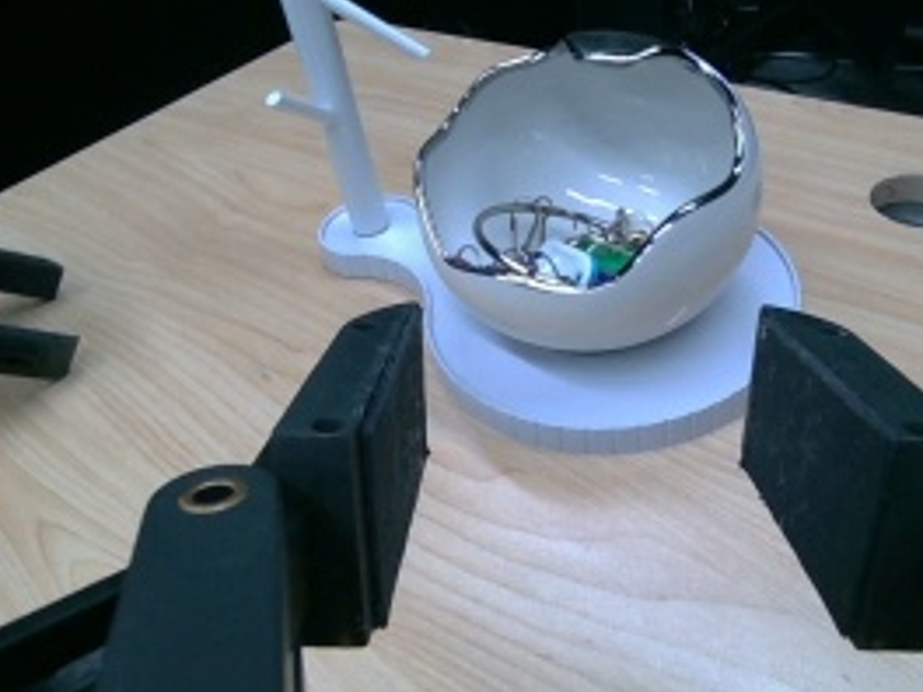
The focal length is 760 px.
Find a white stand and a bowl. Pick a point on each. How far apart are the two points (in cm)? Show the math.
White stand: at (648, 396), depth ~ 29.8 cm
Bowl: at (585, 162), depth ~ 35.7 cm
Gap in the image plane ~ 10.7 cm
Depth gap = 35.7 - 29.8 = 5.9 cm
Straight-line distance = sqrt(gap in the image plane**2 + depth gap**2) = sqrt(10.7**2 + 5.9**2) = 12.2 cm
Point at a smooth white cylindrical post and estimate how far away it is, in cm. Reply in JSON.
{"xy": [372, 218], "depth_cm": 40.5}
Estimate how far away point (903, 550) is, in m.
0.075
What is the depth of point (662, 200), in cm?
34.8
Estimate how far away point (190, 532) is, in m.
0.063
